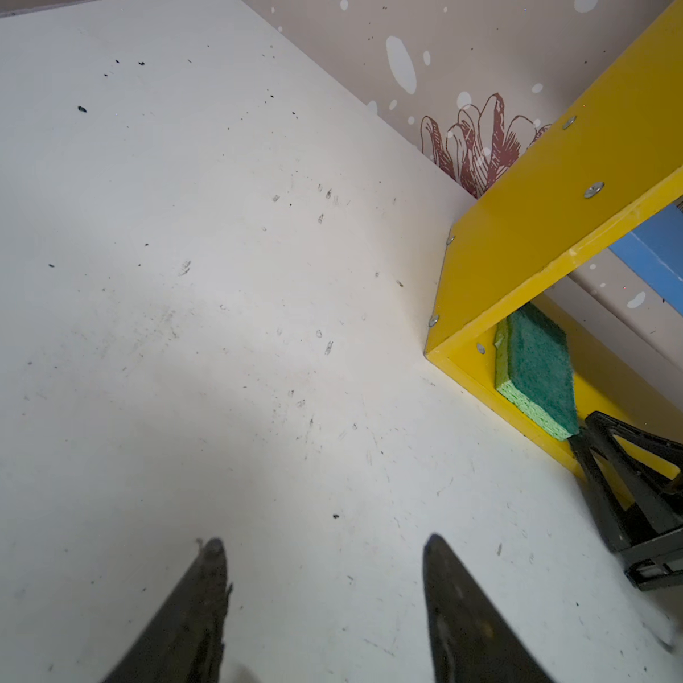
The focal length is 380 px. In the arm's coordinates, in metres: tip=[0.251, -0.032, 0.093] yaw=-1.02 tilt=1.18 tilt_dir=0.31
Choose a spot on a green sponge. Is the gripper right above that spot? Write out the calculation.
Green sponge: pixel (532, 345)
Where the gripper would land: (216, 585)
Offset right in the picture: about 0.232 m
Offset up in the picture: about 0.171 m
Picture right, in the arm's axes = (cos(yaw), sin(yaw)) = (cos(-1.02), sin(-1.02)) = (0.523, -0.852)
Picture up, in the arm's axes = (-sin(yaw), cos(yaw)) = (0.852, 0.523)
Move = offset right * picture right + offset up * picture up = 0.232 * (0.523, -0.852) + 0.171 * (0.852, 0.523) = (0.267, -0.108) m
New position = tip + move = (0.251, -0.032) + (0.267, -0.108) = (0.518, -0.140) m
Distance to move = sqrt(0.267^2 + (-0.108)^2) = 0.288 m
Lined up (within 0.02 m)? 0.288 >= 0.02, so no
